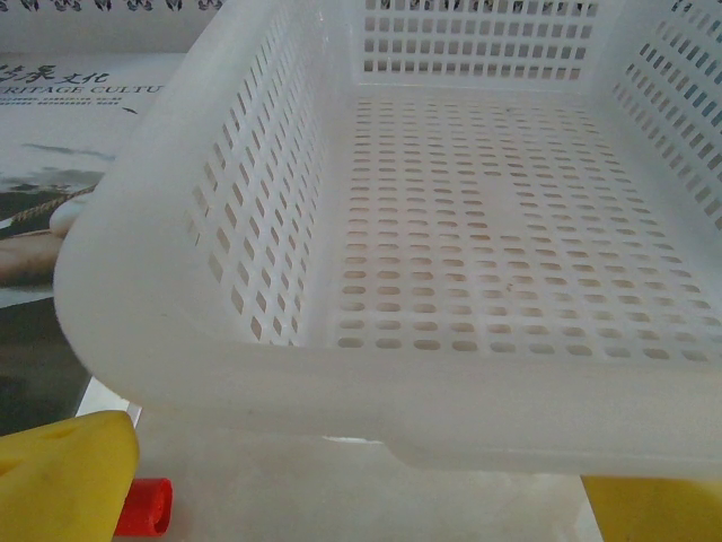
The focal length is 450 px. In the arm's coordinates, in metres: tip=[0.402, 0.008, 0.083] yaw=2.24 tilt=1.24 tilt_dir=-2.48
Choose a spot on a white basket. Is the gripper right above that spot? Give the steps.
White basket: pixel (339, 390)
Where the gripper would land: (357, 436)
Gap right in the picture ~ -0.004 m
Gap up in the picture ~ -0.010 m (as if seen from straight overhead; perspective puts the point's pixel above the landing spot)
Picture right, in the arm's axes = (cos(yaw), sin(yaw)) = (cos(2.24), sin(2.24)) = (-0.620, 0.784)
Picture up, in the arm's axes = (-sin(yaw), cos(yaw)) = (-0.784, -0.620)
Move = gap right * picture right + gap up * picture up = -0.004 * (-0.620, 0.784) + (-0.010) * (-0.784, -0.620) = (0.010, 0.003) m
Goal = tip + move = (0.402, 0.008) + (0.010, 0.003) = (0.412, 0.011) m
Length of the move = sqrt(0.010**2 + 0.003**2) = 0.010 m
Lined up (within 0.02 m)? 0.010 < 0.02, so yes
